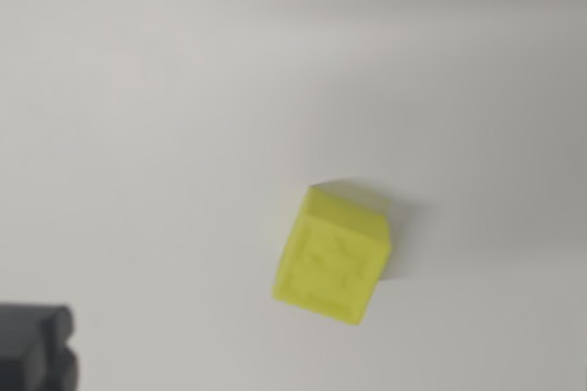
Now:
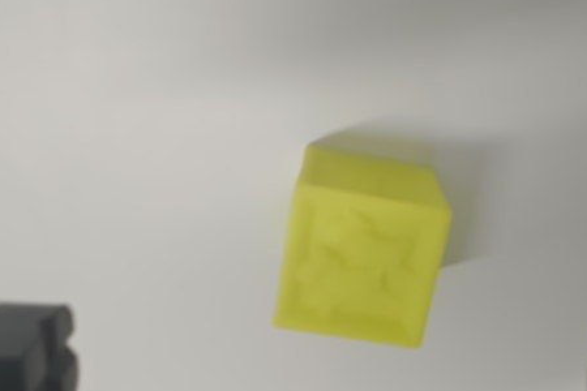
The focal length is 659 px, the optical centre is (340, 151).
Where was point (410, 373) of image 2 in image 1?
[348, 347]
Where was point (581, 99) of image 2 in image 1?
[486, 188]
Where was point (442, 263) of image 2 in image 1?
[381, 278]
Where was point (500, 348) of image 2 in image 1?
[410, 340]
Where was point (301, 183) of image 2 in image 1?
[303, 212]
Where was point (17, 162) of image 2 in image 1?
[118, 163]
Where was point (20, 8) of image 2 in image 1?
[143, 68]
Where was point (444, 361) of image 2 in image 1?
[371, 343]
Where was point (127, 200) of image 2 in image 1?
[184, 200]
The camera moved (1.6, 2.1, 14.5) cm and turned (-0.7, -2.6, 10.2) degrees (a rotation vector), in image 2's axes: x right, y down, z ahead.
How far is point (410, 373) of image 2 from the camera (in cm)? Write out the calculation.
In image 1: (348, 347)
Lens distortion: small
Corrected for the turn = (348, 347) rotated by (0.7, 2.6, -10.2) degrees = (412, 332)
Parallax in y = 332 - 373 = -41 px
Pixels from centre = 332 - 151 = 181 px
Depth = (focal length * move down - pixels from centre * move ahead) / parallax = (659 * 2.1 - 181 * 14.5) / (-41) = (1383.9 - 2624.5) / (-41) = -1240.6 / (-41) = 30.3 cm
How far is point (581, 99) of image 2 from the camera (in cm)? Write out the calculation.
In image 1: (486, 188)
Lens distortion: small
Corrected for the turn = (486, 188) rotated by (0.7, 2.6, -10.2) degrees = (521, 151)
Parallax in x = 521 - 581 = -60 px
Pixels from centre = 521 - 340 = 181 px
Depth = (focal length * move right - pixels from centre * move ahead) / parallax = (659 * 1.6 - 181 * 14.5) / (-60) = (1054.4 - 2624.5) / (-60) = -1570.1 / (-60) = 26.2 cm
